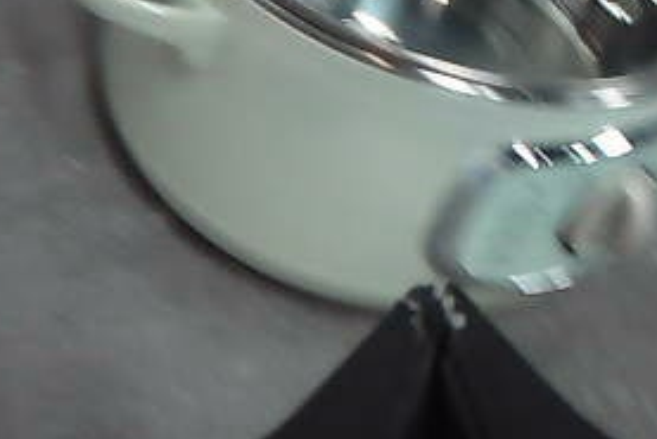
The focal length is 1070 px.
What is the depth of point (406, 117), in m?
0.336
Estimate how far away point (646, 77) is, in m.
0.363
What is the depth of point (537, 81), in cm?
33.8
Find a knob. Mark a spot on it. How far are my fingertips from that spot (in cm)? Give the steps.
Where the fingertips would meet: pixel (433, 320), depth ≈ 13.3 cm
Knob: pixel (615, 214), depth ≈ 37.5 cm
Ahead = object depth - fingertip depth = 37.5 - 13.3 = 24.2 cm
Right of the fingertips ≈ 6.3 cm
Down from the fingertips ≈ 1.2 cm
Straight-line distance = sqrt(ahead^2 + right^2 + down^2) = sqrt(24.2^2 + 6.3^2 + 1.2^2) = 25.0 cm
